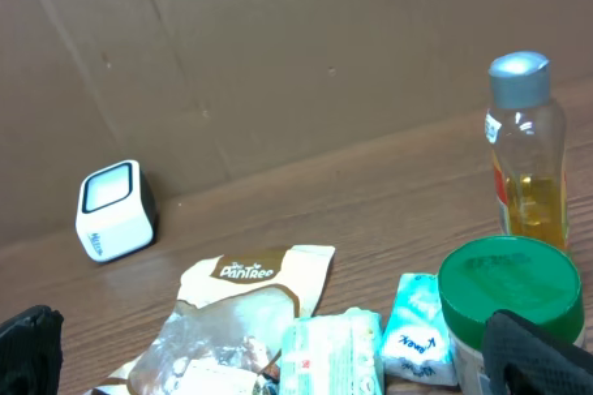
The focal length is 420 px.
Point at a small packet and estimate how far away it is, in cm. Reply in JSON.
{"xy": [417, 343], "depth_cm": 26.1}
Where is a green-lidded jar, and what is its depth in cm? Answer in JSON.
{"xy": [507, 273], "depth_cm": 21.4}
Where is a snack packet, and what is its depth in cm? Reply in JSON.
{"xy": [246, 292], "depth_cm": 37.1}
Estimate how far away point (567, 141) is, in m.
0.444
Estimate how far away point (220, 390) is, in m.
0.276
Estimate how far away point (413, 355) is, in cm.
25.8
